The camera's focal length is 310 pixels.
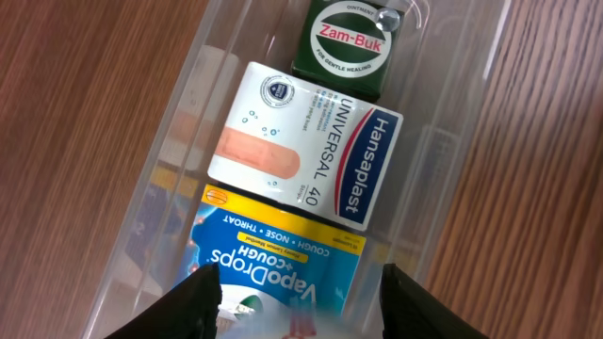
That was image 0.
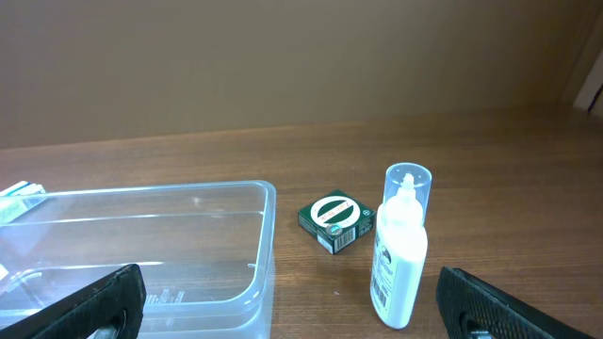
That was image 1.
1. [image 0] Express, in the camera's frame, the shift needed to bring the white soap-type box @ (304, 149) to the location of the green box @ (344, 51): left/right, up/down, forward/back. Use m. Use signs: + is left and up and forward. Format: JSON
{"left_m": -0.027, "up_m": 0.068, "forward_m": 0.014}
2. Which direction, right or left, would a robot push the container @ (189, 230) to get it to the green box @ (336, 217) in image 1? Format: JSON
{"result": "right"}
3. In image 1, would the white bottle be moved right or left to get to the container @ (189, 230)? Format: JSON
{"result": "left"}
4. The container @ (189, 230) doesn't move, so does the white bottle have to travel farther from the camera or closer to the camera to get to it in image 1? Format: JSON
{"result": "farther"}
